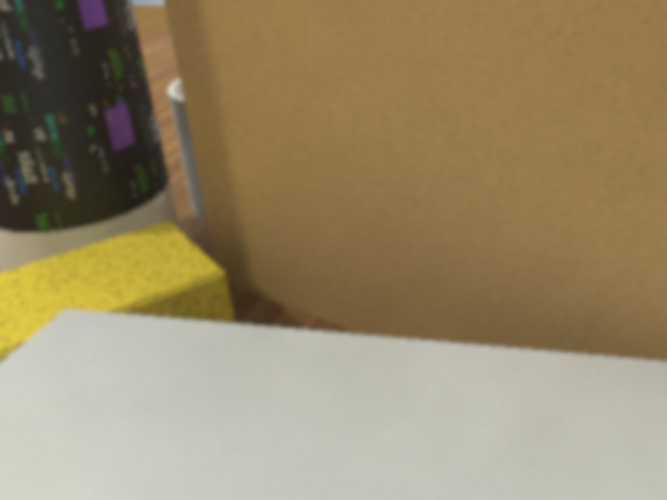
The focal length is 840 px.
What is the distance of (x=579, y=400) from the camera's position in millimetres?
255

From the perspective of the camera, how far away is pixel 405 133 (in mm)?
320

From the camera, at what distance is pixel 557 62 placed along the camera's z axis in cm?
26.0

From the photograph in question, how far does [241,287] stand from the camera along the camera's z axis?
44.2 cm

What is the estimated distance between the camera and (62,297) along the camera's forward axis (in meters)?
0.38
